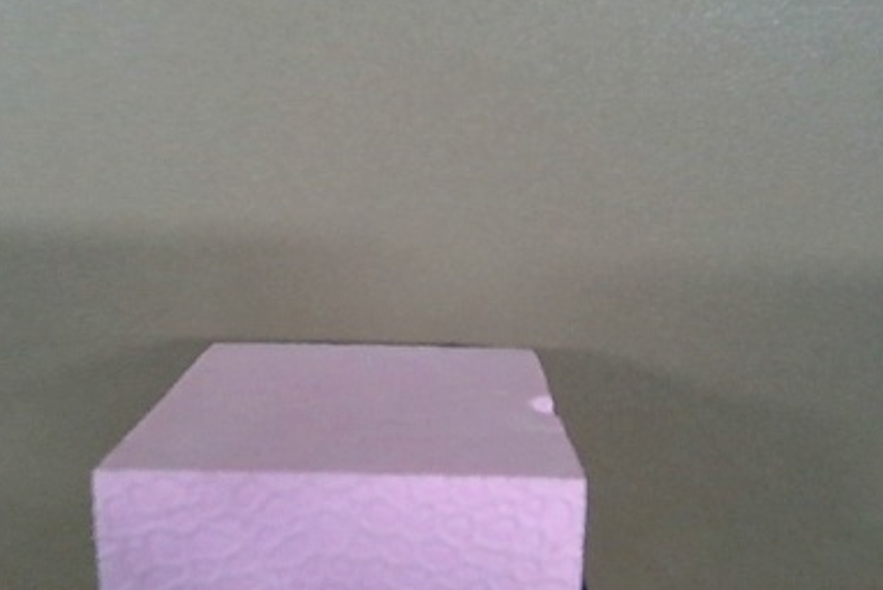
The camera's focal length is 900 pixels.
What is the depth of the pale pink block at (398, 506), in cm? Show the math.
True size ≈ 5.9 cm
Endpoints: (95, 506), (583, 506)
Apparent size = 583 - 95 = 488 px
Depth = focal length · true size / apparent size = 900 · 5.9 / 488 = 10.9 cm
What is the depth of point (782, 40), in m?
0.18
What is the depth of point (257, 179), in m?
0.18
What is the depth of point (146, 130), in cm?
18.1
